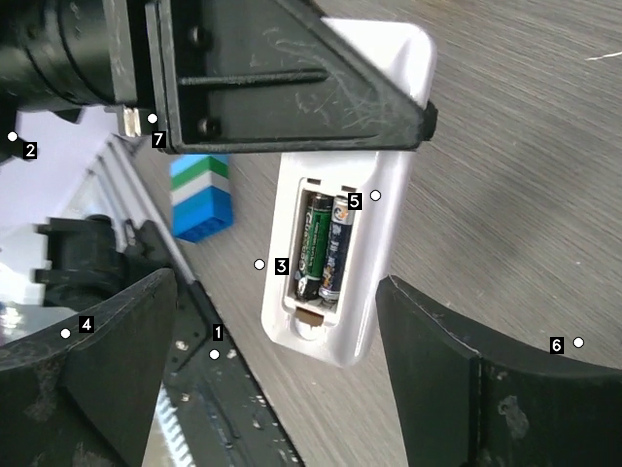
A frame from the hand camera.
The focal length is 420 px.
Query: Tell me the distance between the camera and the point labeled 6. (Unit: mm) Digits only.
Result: 267
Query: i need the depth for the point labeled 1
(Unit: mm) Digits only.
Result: 423
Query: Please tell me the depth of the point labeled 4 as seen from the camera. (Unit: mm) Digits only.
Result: 86
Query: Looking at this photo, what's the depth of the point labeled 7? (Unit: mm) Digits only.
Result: 142
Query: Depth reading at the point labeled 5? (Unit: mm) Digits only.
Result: 149
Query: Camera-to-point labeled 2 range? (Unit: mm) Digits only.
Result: 203
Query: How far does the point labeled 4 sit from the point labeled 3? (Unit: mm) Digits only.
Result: 339
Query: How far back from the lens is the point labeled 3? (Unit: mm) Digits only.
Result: 424
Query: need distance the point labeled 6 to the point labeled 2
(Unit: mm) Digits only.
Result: 344
